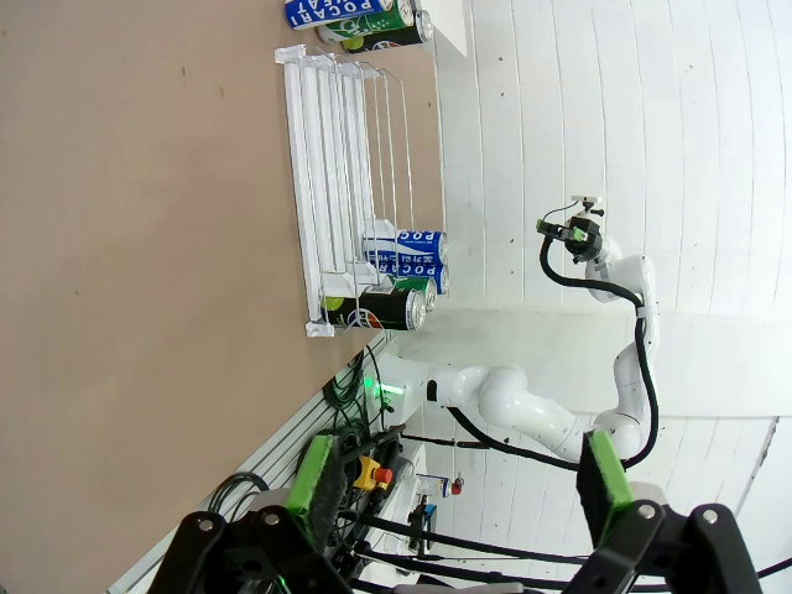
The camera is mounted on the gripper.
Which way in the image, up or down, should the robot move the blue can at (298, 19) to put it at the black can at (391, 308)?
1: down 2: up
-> 1
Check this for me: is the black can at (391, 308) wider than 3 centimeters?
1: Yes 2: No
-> 1
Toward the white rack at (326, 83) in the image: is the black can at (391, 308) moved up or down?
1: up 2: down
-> 1
